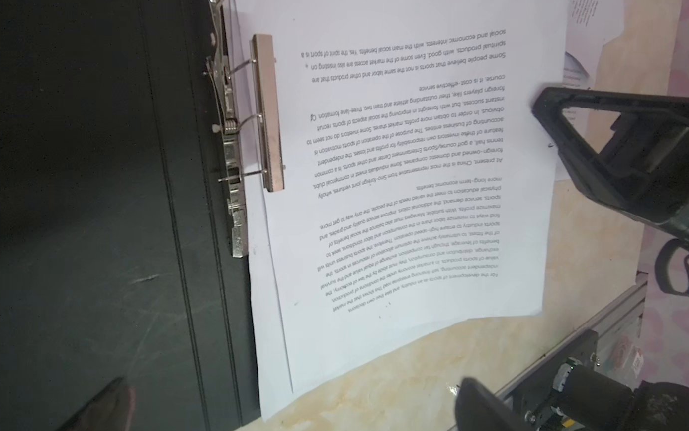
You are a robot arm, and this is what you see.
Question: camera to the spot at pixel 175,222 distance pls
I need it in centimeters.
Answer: 15.4

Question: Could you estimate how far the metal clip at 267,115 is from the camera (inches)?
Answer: 6.0

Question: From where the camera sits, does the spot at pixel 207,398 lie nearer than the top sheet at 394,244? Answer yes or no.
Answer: yes

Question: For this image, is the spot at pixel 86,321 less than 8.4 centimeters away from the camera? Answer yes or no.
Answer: no

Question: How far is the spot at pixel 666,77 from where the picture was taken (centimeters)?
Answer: 55.6

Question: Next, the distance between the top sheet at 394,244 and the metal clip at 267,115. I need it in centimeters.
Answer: 14.1

